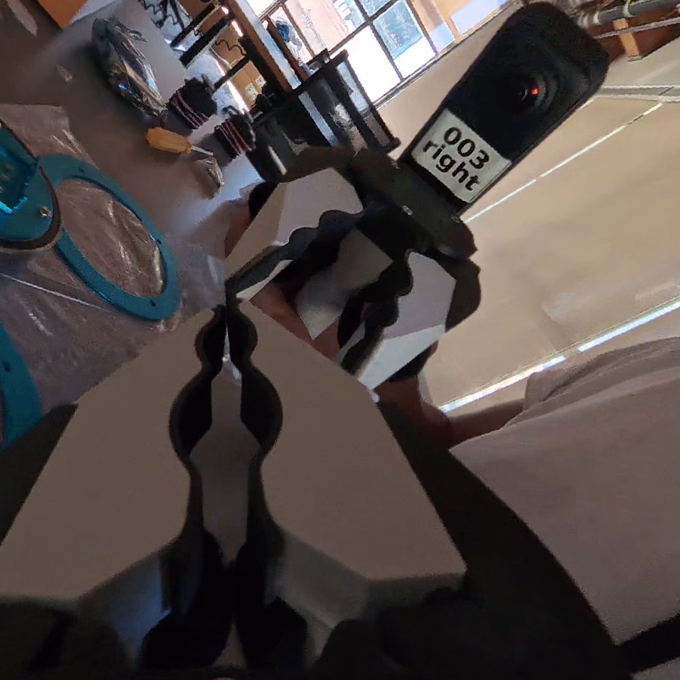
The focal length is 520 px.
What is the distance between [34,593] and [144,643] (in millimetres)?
153

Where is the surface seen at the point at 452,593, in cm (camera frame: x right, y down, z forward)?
(1.3, 3.2, 6.8)

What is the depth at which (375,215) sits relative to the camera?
242 mm

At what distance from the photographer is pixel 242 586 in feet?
0.80

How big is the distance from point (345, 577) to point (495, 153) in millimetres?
227

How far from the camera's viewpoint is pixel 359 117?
2.21 metres

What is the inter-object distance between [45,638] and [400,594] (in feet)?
0.14

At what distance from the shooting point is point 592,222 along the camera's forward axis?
3.47m

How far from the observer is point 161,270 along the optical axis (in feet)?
1.11

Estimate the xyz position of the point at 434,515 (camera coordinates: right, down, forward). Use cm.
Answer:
(1.3, 2.5, 7.8)

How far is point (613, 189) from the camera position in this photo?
3.70m

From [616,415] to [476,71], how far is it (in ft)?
0.66

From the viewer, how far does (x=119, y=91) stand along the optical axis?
42.3cm

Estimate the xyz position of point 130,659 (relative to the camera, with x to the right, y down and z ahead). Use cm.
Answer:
(-2.3, 3.5, 5.2)

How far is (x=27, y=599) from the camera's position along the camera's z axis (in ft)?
0.18

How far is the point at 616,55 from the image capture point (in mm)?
5669
